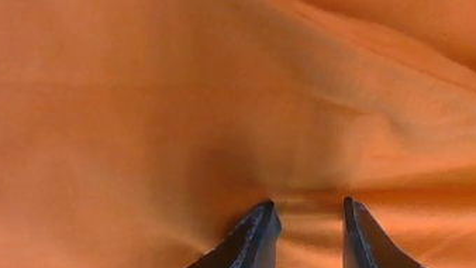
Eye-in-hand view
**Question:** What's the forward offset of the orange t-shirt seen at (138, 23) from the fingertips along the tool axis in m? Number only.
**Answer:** 0.018

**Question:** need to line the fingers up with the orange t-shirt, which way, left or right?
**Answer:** left

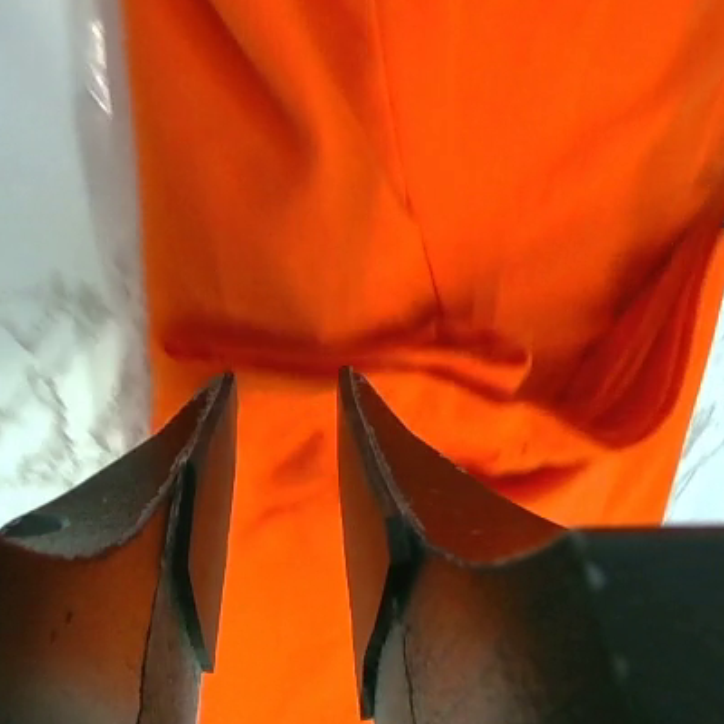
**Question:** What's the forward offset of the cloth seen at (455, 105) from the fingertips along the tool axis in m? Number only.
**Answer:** 0.066

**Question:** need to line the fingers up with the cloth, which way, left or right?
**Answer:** right

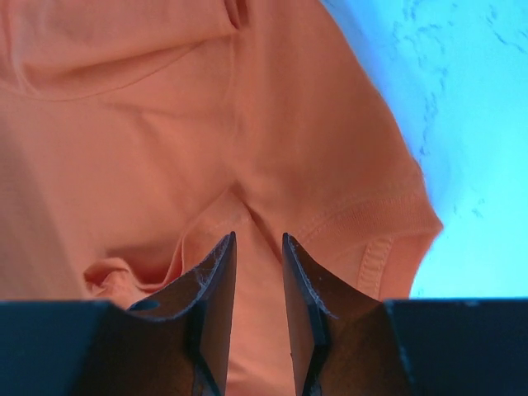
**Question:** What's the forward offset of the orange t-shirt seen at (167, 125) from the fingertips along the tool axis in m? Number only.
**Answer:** 0.063

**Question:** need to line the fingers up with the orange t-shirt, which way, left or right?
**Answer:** left

